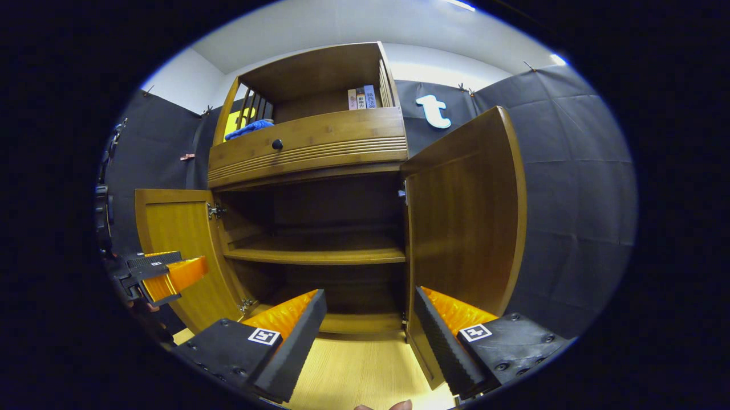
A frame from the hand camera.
the dark round knob near [276, 144] / the bare shelf near [316, 255] distance (mm) = 329
pixel [469, 309] camera distance (mm) = 91
farther of pixel [332, 217] and the dark round knob near [276, 144] = pixel [332, 217]
the blue cloth near [249, 128] depth (mm) = 422
the bare shelf near [316, 255] depth (from camera) (mm) = 455
